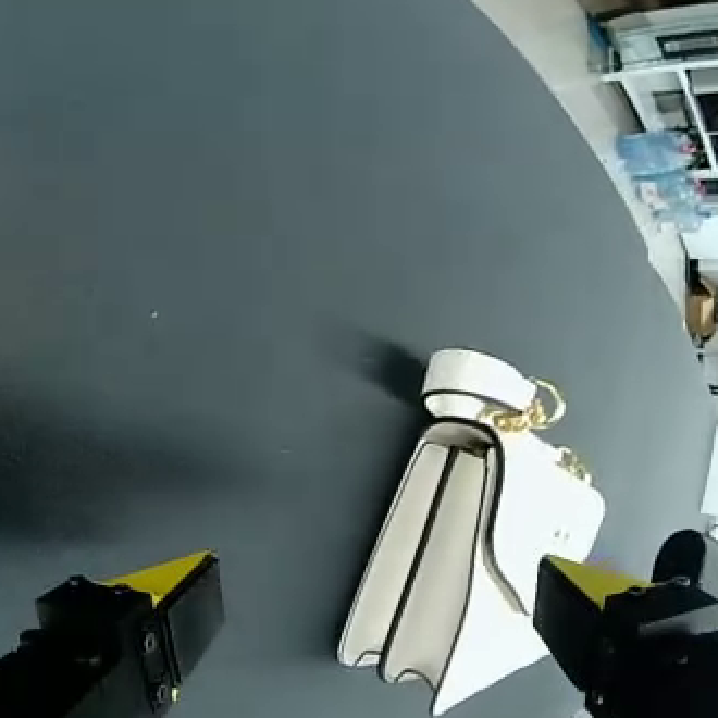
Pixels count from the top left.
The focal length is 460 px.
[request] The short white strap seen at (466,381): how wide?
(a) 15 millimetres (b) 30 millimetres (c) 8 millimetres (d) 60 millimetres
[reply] (b) 30 millimetres
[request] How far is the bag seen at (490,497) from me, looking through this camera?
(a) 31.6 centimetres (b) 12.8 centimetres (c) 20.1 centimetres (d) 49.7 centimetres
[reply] (c) 20.1 centimetres
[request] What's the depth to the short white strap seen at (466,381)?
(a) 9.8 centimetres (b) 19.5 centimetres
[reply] (b) 19.5 centimetres
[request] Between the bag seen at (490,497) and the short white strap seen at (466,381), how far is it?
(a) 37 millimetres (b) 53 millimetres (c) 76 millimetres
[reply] (b) 53 millimetres
